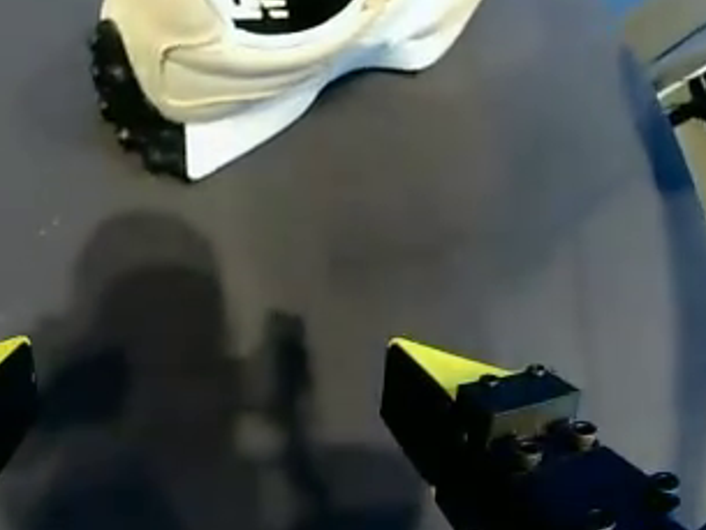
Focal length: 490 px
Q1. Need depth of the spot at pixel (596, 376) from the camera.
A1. Approx. 31.2 centimetres

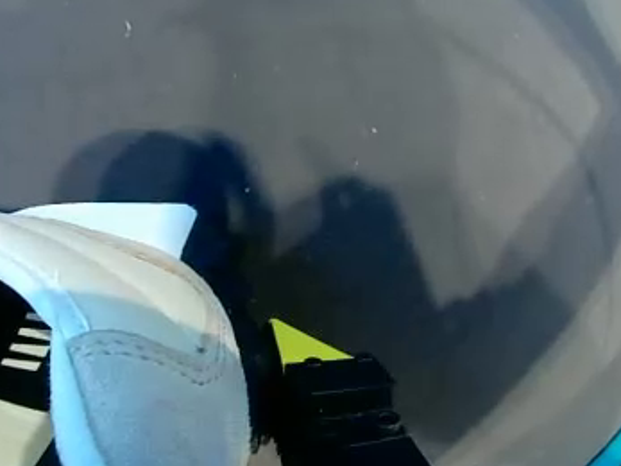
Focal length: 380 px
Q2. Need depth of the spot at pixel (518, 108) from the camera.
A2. Approx. 20.2 centimetres

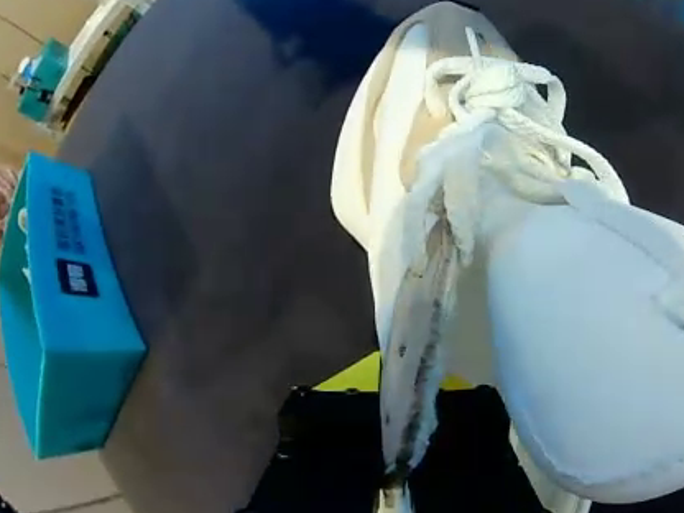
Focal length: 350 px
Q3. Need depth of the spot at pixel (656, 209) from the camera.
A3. Approx. 16.7 centimetres

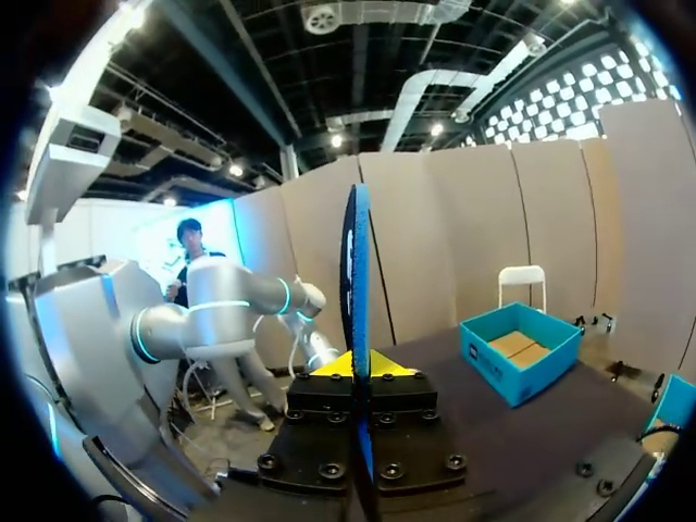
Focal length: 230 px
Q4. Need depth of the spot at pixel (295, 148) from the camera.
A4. Approx. 497.0 centimetres

